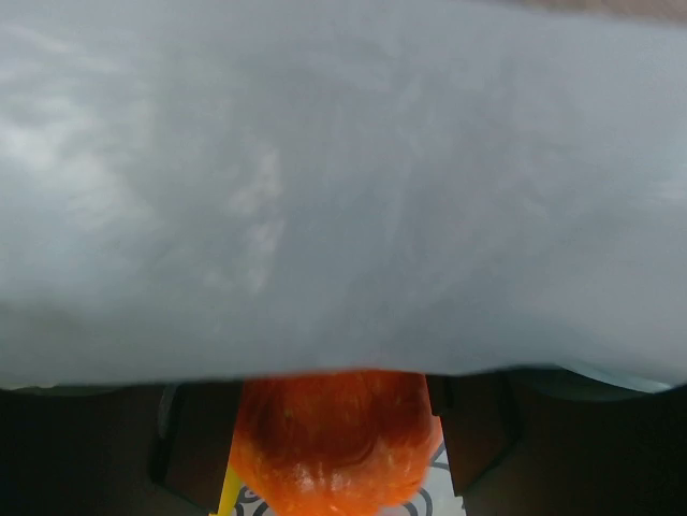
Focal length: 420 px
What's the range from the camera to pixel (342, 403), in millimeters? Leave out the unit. 121
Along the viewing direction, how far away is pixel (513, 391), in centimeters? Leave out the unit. 7.4
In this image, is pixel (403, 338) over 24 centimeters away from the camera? No.
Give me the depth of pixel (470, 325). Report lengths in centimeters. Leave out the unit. 9.8
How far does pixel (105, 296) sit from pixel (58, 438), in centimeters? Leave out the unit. 4.2
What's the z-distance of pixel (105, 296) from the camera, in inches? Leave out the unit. 3.5
